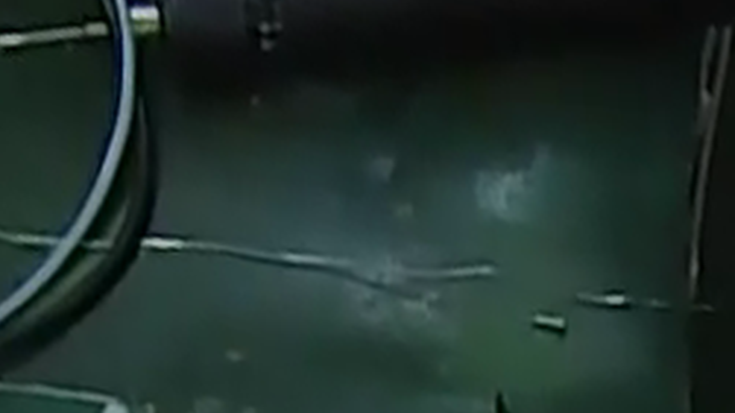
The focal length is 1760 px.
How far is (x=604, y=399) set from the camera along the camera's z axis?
0.41 metres

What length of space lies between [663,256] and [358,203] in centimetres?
7.9

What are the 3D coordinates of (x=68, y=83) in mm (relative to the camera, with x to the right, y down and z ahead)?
(-78, -32, 474)

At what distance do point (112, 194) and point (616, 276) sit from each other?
0.13 m

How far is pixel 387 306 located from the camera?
16.87 inches

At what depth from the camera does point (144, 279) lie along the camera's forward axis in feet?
1.44

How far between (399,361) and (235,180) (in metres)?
0.07

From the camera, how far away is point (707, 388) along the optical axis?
1.32 meters

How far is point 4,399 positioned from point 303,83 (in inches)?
5.24

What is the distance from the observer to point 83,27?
1.556ft

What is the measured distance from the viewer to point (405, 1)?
1.577 ft

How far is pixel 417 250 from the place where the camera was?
43.9 cm

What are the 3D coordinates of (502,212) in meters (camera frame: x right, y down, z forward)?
(0.034, 0.001, 0.449)

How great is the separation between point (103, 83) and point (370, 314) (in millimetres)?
101

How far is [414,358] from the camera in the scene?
414 millimetres

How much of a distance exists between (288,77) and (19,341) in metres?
0.10

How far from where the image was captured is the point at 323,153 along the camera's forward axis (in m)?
0.47

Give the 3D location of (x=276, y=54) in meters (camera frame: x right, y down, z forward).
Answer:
(-0.024, -0.040, 0.472)
